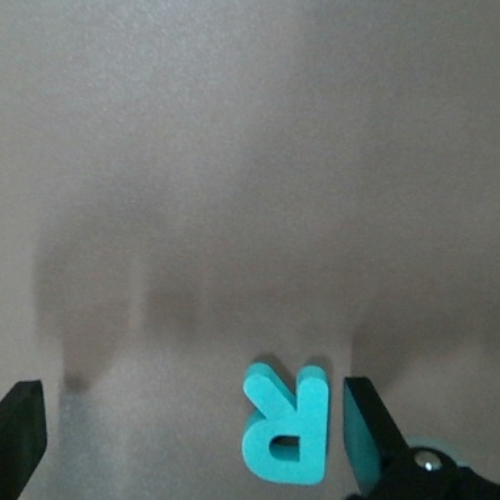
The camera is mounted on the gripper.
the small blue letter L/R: right
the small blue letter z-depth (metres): 0.152
